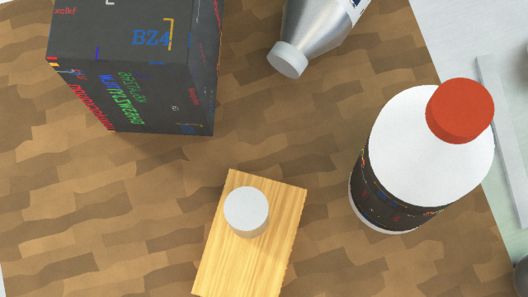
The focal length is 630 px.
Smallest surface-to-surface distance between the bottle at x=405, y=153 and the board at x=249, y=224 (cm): 3.2 cm
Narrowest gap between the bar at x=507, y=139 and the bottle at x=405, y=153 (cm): 5.5 cm
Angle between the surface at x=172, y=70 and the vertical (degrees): 0°
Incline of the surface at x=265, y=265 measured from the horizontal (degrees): 0°
